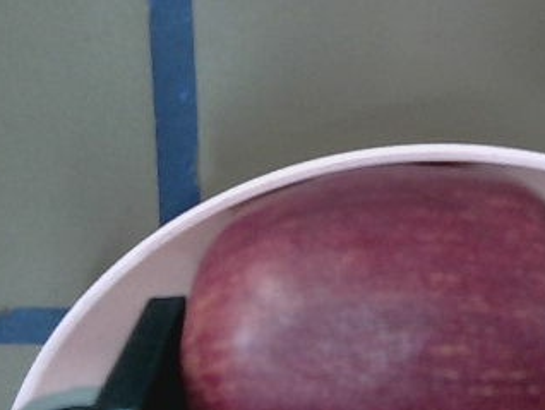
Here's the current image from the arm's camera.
Answer this for the image: the spot at pixel (100,189) closer to the camera than the spot at pixel (527,345)? True or false?
=> False.
Answer this for the image: the spot at pixel (168,232) closer to the camera than the spot at pixel (480,373)? True or false?
=> False.
Answer this for the image: the spot at pixel (41,168) closer to the camera than the apple at (395,373)? True or false?
=> False.
How far away from the viewer does the spot at pixel (335,132) sit? Use a full sentence.
=> The spot at pixel (335,132) has a depth from the camera of 18.1 cm.
Looking at this photo, what's the depth of the spot at pixel (112,131)? Use a full sentence.
=> Looking through the camera, the spot at pixel (112,131) is about 18.8 cm away.
